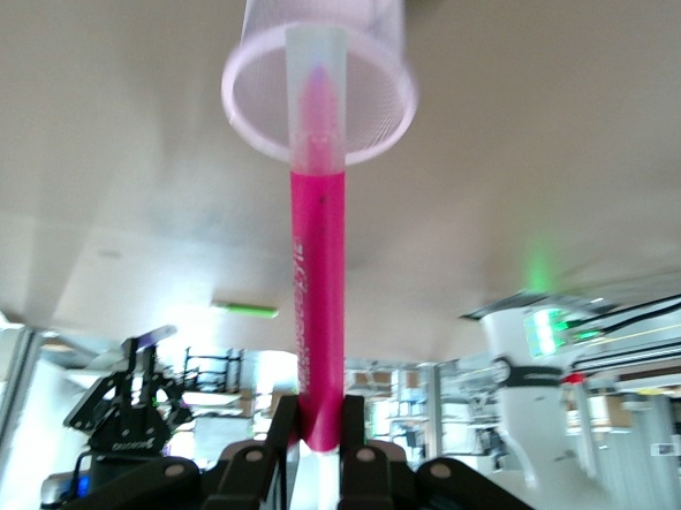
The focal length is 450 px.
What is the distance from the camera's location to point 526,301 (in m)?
0.781

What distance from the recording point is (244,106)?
0.721 feet

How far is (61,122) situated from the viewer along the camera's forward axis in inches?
14.70

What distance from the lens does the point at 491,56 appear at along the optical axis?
0.290 meters

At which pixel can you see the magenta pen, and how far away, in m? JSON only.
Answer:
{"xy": [317, 276], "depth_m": 0.132}

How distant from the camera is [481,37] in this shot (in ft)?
0.908

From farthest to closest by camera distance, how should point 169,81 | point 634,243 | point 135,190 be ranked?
point 634,243, point 135,190, point 169,81

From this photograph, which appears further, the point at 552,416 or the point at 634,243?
the point at 552,416

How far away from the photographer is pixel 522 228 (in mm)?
516

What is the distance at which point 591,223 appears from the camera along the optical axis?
0.500 m

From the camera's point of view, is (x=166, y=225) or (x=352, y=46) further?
(x=166, y=225)

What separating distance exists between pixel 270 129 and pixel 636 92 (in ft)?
0.869

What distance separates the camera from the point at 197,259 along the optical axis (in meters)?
0.652

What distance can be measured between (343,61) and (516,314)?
2.466 feet

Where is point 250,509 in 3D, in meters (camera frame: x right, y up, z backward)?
(-0.018, -0.052, -0.090)

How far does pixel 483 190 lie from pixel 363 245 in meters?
0.185

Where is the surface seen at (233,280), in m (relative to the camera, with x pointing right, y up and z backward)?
(-0.174, -0.041, -0.728)

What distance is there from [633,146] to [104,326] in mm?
1112
